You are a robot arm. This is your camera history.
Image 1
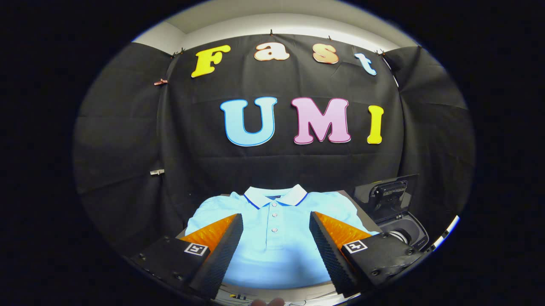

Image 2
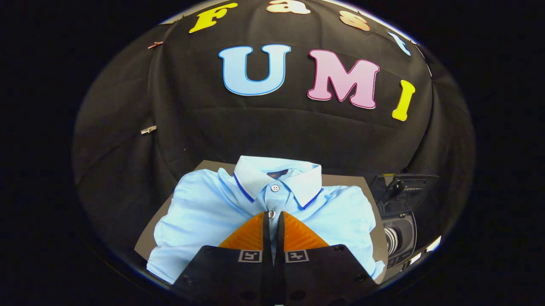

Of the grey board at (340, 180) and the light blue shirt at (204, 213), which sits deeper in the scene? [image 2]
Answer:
grey board
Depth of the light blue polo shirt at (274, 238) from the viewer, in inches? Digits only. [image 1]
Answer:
8.0
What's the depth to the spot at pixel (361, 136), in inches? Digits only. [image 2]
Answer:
26.3
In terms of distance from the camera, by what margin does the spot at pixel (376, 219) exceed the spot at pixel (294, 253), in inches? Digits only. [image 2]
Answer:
4.3
